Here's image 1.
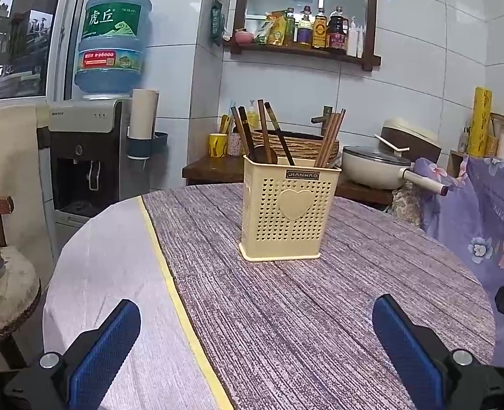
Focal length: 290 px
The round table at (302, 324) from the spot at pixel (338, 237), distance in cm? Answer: 28.3 cm
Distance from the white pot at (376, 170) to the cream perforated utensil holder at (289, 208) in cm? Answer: 65.9 cm
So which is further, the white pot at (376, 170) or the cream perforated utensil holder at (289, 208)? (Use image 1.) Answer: The white pot
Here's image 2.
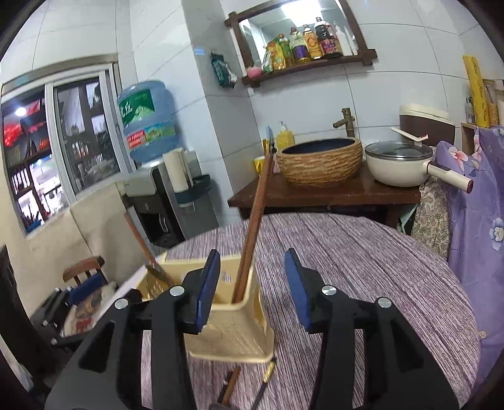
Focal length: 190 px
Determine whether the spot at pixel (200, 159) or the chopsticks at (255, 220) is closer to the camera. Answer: The chopsticks at (255, 220)
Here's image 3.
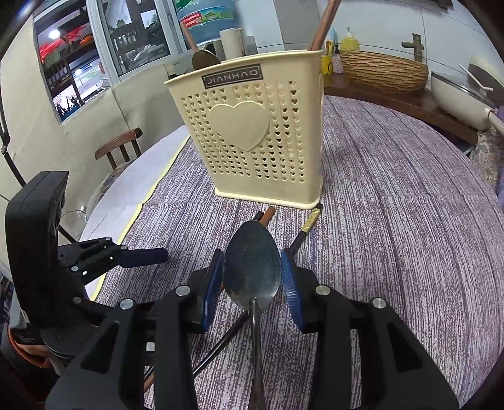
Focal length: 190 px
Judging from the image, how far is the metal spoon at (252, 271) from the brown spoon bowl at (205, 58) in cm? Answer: 19.3 cm
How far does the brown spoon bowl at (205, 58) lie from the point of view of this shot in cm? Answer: 14.7 cm
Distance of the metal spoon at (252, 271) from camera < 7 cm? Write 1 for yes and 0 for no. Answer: 0
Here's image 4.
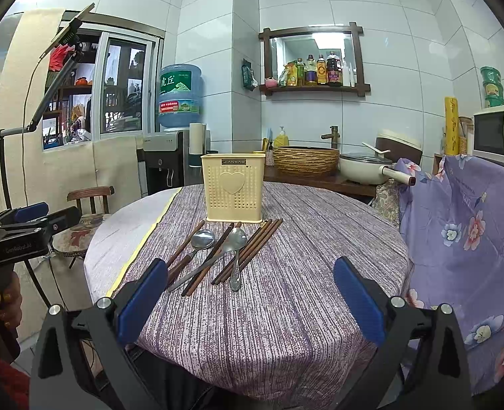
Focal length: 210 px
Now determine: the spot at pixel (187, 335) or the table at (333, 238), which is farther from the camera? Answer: The table at (333, 238)
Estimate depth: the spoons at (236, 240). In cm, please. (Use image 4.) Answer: 36.4 cm
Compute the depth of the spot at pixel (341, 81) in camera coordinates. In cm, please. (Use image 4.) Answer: 101.0 cm
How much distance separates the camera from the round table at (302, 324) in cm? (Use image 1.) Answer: 30.7 cm
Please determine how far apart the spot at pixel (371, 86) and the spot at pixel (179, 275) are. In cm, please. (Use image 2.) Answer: 109.9 cm
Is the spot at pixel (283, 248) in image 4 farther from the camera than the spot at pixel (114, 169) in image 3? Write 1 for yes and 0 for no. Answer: 0
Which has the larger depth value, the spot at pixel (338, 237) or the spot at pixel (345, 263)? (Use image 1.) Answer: The spot at pixel (338, 237)
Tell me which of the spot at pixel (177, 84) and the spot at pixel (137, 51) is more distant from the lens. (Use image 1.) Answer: The spot at pixel (177, 84)
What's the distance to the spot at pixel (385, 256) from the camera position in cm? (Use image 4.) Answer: 31.2 cm
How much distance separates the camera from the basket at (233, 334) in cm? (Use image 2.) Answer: 16.8 cm
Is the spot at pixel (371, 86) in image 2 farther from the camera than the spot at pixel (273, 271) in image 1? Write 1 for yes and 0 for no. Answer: 1
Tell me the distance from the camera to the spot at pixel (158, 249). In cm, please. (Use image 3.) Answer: 18.1 cm
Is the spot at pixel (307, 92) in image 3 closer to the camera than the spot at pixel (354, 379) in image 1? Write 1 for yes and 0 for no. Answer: 1
